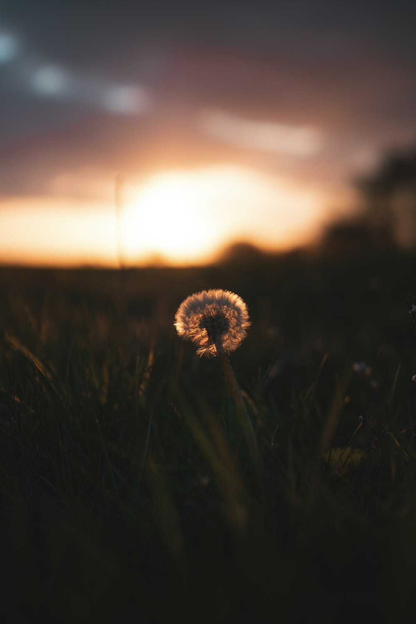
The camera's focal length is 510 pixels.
From the camera, how far is the thin plant stalk at <243, 419>? I need it in cm. Digits only.
Answer:
29.7
